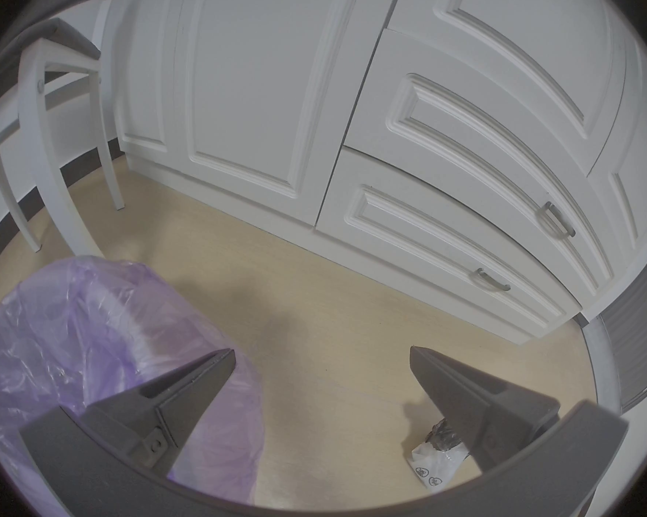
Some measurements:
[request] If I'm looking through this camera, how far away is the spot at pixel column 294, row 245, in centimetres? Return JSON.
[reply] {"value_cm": 46.9}
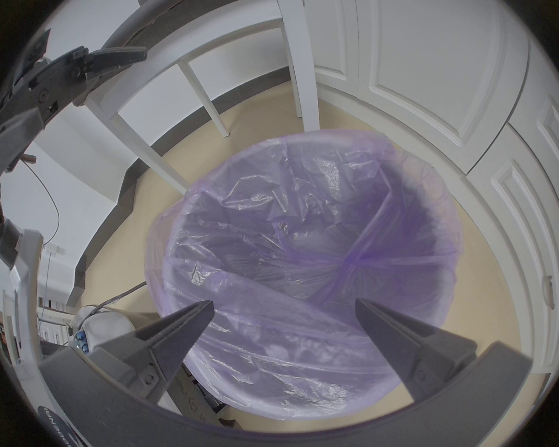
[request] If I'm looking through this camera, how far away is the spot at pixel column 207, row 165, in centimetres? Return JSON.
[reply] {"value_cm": 55.8}
